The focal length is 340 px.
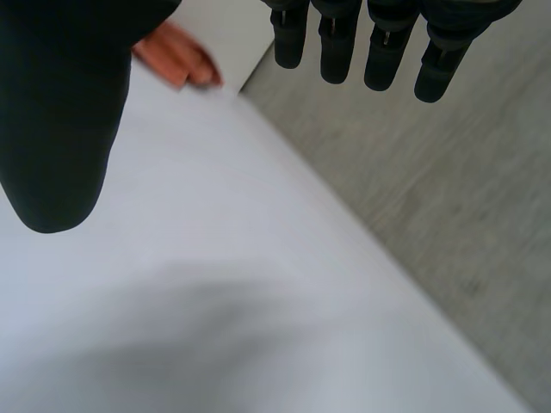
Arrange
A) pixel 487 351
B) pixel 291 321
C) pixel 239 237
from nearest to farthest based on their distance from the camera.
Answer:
1. pixel 291 321
2. pixel 239 237
3. pixel 487 351

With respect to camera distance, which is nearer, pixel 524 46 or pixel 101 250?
pixel 101 250

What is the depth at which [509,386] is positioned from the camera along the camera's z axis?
0.521m

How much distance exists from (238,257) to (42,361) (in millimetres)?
177

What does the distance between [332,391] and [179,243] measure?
165 millimetres

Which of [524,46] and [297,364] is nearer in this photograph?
[297,364]

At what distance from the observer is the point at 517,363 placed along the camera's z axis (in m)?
0.519

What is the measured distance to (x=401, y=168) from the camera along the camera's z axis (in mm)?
680

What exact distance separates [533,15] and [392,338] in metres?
0.596

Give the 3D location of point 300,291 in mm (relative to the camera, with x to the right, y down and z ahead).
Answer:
(28, 87, 337)

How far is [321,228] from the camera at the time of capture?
518 millimetres

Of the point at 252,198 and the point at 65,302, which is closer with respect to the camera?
the point at 65,302

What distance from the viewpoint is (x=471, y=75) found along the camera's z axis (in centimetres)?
61.9

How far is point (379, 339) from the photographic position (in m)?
0.362

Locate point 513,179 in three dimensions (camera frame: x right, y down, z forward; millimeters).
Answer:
(399, -40, 556)

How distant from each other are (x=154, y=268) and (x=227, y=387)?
94mm

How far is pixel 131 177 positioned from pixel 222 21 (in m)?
0.704

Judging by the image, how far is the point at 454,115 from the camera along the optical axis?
2.064ft

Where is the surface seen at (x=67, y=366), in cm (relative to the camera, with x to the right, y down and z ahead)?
(-9.7, 7.7, 15.9)

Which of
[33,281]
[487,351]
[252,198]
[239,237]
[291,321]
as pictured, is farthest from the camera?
[487,351]

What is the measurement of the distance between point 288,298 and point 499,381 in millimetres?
435

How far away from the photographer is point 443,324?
1.826 ft

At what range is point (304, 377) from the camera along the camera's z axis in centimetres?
24.8
